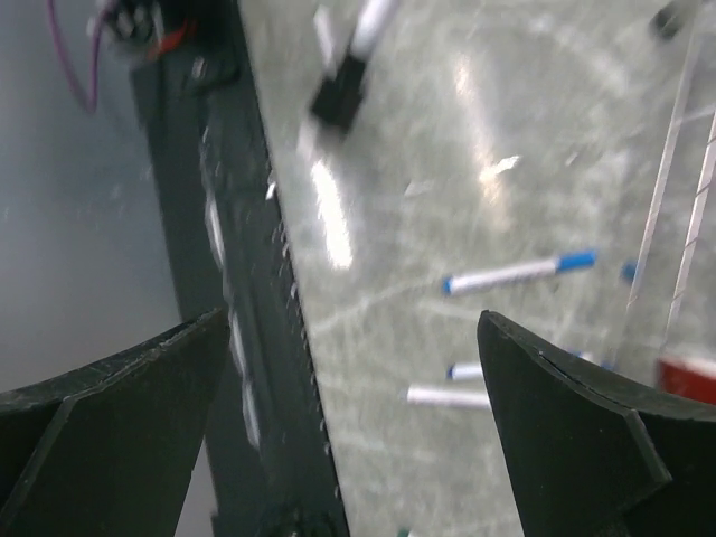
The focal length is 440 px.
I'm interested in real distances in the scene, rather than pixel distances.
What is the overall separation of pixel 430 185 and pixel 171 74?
0.282 meters

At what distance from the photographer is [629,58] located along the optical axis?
14.29 inches

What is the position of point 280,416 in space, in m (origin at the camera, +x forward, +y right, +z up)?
(0.394, -0.077, -0.135)

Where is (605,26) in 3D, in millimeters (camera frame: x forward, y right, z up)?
(368, 203, 203)

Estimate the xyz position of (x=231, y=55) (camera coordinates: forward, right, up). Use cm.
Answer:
(42.4, -13.1, 20.4)

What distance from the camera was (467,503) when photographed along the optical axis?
362mm

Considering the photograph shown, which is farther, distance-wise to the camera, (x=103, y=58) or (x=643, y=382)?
(x=103, y=58)

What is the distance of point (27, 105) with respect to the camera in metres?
0.468

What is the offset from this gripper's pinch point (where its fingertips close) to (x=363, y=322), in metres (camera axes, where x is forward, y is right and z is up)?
(0.239, 0.002, -0.032)

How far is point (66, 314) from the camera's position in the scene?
1.445ft

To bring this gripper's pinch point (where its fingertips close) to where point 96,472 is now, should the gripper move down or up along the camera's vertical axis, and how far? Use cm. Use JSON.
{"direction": "down", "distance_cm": 1.9}

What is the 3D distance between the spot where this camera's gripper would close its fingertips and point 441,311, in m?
0.239

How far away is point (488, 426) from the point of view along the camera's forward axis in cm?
36.3

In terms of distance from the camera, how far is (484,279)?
0.370 metres

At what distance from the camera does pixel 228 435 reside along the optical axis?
1.308 feet

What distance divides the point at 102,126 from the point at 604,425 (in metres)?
0.517

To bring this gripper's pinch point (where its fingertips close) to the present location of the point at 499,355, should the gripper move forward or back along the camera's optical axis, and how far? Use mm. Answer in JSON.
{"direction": "back", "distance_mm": 23}

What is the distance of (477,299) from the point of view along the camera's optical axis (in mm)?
372

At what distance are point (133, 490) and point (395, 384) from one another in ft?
0.991

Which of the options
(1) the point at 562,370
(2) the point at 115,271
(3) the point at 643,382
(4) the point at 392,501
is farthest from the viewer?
(2) the point at 115,271

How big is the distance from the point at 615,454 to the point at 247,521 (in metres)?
0.408

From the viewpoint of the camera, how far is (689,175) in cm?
34.9

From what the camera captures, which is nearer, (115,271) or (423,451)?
(423,451)

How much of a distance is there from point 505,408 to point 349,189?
11.95 inches

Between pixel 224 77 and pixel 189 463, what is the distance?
15.54 inches

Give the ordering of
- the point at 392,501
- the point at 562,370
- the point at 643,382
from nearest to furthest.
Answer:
1. the point at 562,370
2. the point at 643,382
3. the point at 392,501

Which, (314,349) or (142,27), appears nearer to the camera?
(314,349)
